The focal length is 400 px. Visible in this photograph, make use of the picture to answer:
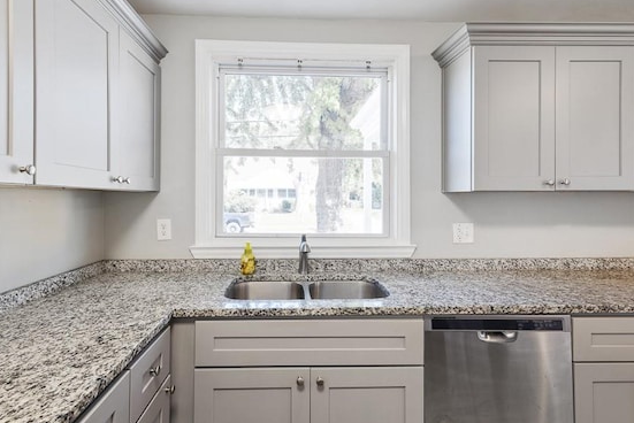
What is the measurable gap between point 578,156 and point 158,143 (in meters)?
2.11

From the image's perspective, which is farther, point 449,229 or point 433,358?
point 449,229

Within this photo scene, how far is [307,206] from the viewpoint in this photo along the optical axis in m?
2.28

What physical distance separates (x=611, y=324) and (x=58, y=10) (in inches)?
87.3

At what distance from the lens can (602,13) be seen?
2.18m

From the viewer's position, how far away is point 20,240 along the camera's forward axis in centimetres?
146

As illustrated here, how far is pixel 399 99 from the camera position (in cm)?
224

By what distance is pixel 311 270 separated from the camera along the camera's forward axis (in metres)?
2.15

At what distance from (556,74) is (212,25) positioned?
1.76 meters

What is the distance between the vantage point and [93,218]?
202 centimetres

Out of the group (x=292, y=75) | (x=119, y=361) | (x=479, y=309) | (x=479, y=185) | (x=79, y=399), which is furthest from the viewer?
(x=292, y=75)

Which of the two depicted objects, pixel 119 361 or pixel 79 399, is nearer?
pixel 79 399

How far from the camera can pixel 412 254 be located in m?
2.24

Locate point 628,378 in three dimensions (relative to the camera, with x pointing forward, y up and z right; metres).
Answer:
(1.58, -0.66, 1.22)

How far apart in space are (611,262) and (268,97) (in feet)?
7.08

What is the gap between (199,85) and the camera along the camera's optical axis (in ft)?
7.04

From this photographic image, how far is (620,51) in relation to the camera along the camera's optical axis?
6.43 feet

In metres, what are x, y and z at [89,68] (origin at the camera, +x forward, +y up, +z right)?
(1.37, 0.50, -0.79)

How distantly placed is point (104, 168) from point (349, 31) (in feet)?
4.89

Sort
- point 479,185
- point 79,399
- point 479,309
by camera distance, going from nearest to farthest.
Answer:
point 79,399
point 479,309
point 479,185

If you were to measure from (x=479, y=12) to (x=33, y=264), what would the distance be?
2.45 m

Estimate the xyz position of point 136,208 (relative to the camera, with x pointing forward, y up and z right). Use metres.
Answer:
(2.14, 0.02, -0.99)

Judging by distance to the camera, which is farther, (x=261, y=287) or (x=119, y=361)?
(x=261, y=287)
